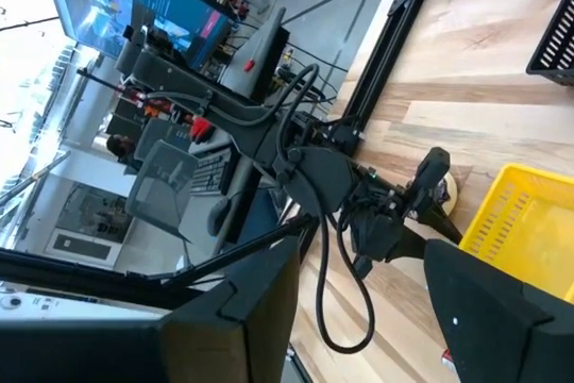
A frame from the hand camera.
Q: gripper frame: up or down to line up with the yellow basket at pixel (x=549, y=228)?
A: Down.
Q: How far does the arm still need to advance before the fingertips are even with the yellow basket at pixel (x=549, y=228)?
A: 22.2 cm.
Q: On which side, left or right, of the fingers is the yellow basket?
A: Right.
